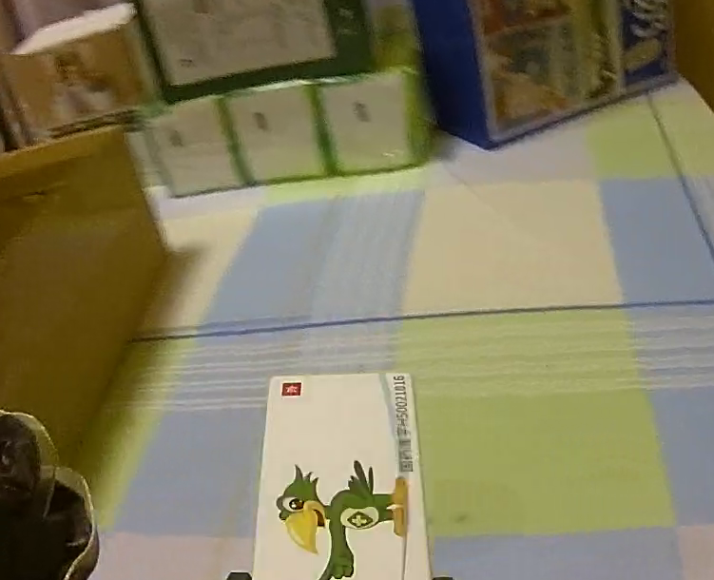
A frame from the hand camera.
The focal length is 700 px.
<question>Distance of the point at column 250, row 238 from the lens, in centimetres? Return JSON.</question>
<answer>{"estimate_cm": 59.5}</answer>
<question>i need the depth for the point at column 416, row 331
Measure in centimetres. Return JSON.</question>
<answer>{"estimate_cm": 45.6}</answer>
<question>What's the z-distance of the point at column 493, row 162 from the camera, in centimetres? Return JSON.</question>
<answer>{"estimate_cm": 62.9}</answer>
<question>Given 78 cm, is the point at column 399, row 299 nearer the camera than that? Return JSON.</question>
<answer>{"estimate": true}</answer>
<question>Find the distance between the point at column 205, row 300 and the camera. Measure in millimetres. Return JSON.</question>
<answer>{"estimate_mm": 533}</answer>
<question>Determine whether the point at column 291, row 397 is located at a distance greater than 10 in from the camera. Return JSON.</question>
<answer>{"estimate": false}</answer>
